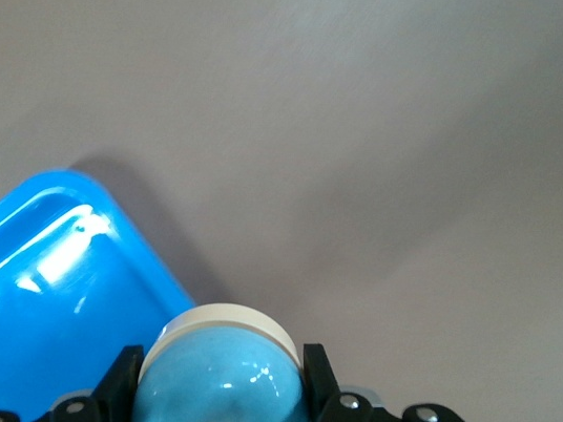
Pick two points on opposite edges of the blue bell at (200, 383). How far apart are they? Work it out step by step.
True size ≈ 5.2 cm
Edge pixels: (139, 383), (303, 383)
Size in the image = 303 - 139 = 164 px
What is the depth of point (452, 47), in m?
0.263
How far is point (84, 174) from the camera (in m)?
0.276
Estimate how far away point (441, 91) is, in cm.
26.7
